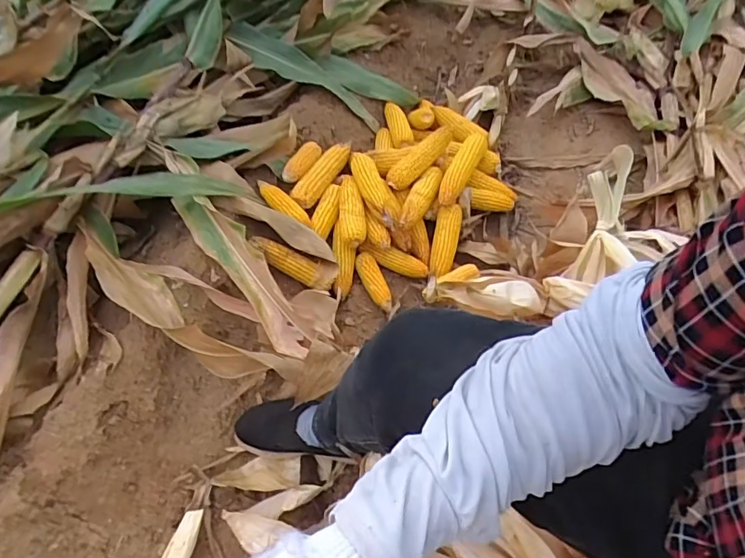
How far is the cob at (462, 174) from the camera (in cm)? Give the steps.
Edges: (482, 133), (439, 206)
Real size ≈ 19.5 cm
Size in pixels = √((482 − 439)² + (206 − 133)²) = 85 px
Focal length ≈ 500 px
Depth = focal length × real size ÷ size in pixels = 500 × 19.5 ÷ 85 = 114.7 cm
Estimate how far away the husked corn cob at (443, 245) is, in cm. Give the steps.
Edges: (451, 204), (439, 277)
Real size ≈ 16.2 cm
Size in pixels = √((451 − 439)² + (277 − 204)²) = 74 px
Depth = focal length × real size ÷ size in pixels = 500 × 16.2 ÷ 74 = 109.5 cm
